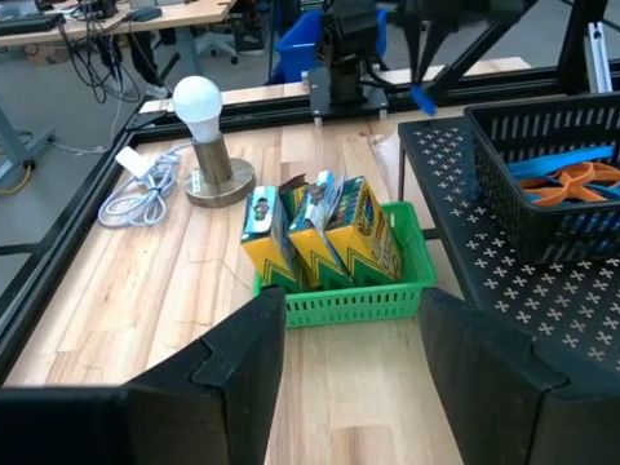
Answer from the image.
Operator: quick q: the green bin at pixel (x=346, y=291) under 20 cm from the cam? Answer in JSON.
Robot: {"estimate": false}
